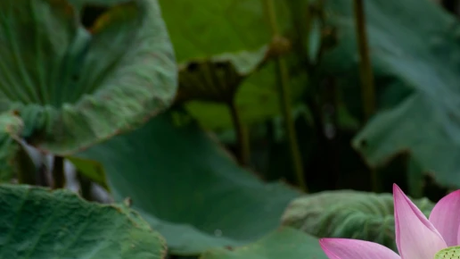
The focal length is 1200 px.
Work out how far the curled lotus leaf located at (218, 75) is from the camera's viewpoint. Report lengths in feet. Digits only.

6

